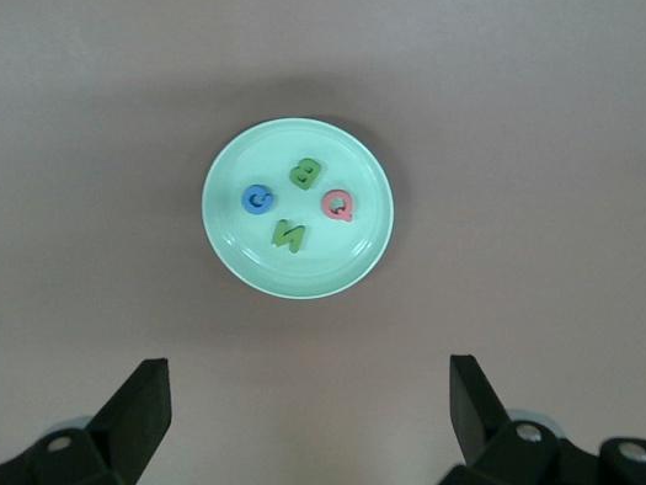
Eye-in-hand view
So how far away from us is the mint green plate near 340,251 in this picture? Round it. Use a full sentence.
From where the picture was taken, the mint green plate near 340,251 is about 21 inches away.
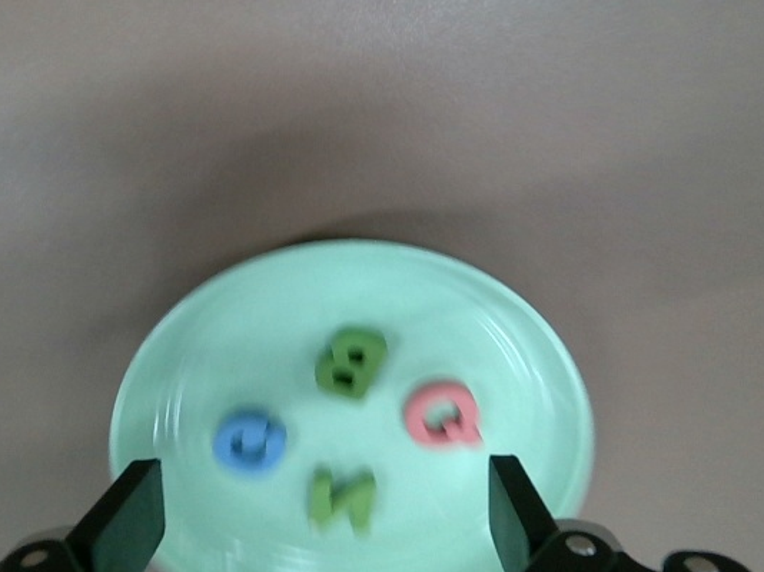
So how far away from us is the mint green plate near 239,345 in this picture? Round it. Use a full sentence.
From where the picture was taken, the mint green plate near 239,345 is about 9 inches away.
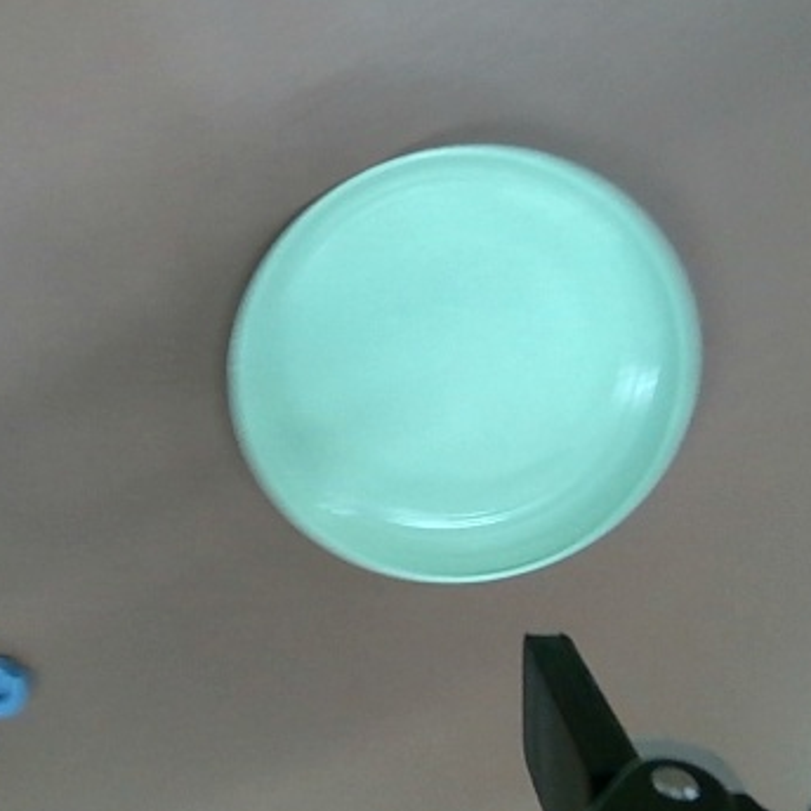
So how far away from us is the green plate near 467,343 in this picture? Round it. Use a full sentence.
From where the picture was taken, the green plate near 467,343 is about 16 inches away.
